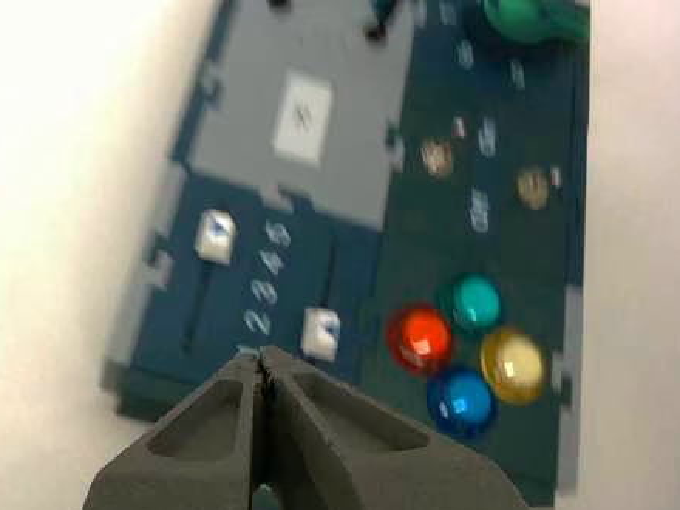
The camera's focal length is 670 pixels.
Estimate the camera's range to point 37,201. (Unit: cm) 36.1 centimeters
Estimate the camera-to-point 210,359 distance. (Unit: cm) 28.2 centimeters
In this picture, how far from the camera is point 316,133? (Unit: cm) 34.3 centimeters
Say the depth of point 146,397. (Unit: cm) 26.9 centimeters
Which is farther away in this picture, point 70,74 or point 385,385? point 70,74
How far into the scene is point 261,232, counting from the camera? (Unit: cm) 31.2 centimeters
